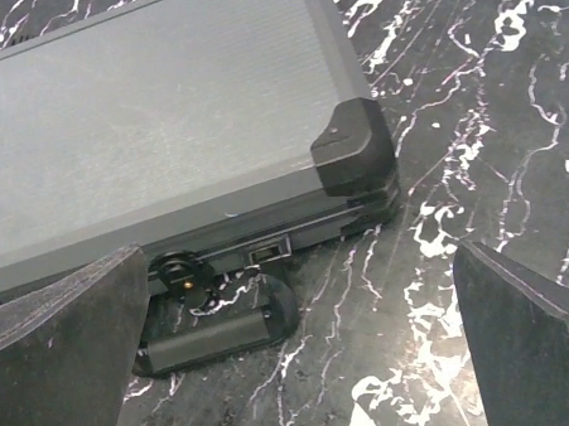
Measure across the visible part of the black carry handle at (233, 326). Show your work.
Physical size ≈ 11.6 cm
Edges: (156, 376), (291, 291)
Apparent size = √((291 - 156)² + (376 - 291)²) = 160 px
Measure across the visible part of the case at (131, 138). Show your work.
Physical size ≈ 27.5 cm
Edges: (88, 19), (212, 357)
Apparent size = √((212 - 88)² + (357 - 19)²) = 360 px
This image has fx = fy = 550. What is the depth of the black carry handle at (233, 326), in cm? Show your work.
Distance from the camera = focal length × physical size / apparent size = 550 × 11.6 / 160 = 39.9 cm
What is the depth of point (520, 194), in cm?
40.1
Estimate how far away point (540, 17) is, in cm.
46.4
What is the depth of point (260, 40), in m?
0.380
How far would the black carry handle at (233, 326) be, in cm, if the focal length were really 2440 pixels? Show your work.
Distance from the camera = focal length × physical size / apparent size = 2440 × 11.6 / 160 = 176.9 cm
